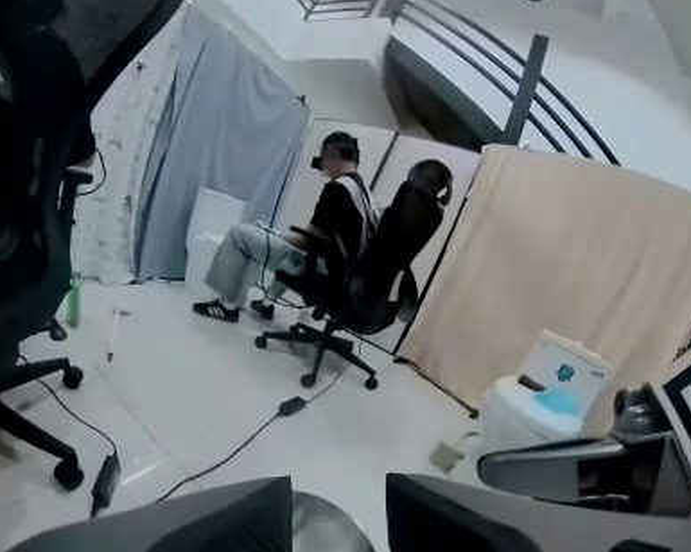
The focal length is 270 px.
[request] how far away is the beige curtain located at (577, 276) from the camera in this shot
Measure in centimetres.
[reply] 130.7 centimetres
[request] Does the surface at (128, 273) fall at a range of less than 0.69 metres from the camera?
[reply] no
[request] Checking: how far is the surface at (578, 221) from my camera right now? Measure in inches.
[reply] 53.5 inches
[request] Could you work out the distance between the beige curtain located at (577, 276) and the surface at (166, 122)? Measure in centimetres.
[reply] 252.4 centimetres
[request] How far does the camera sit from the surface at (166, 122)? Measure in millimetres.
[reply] 1400 millimetres
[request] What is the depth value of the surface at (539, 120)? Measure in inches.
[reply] 75.7 inches
